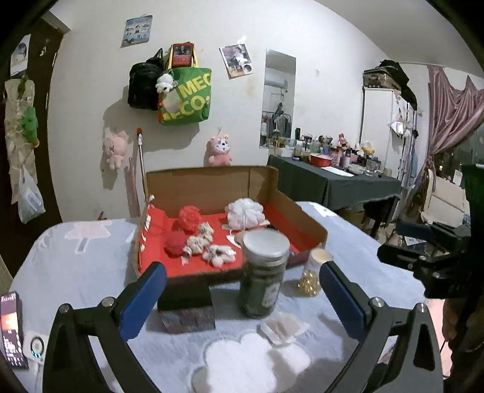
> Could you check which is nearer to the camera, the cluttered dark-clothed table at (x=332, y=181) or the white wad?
white wad
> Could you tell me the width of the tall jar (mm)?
50
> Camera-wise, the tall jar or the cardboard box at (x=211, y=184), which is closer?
tall jar
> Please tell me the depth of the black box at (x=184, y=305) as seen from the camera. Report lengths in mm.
188
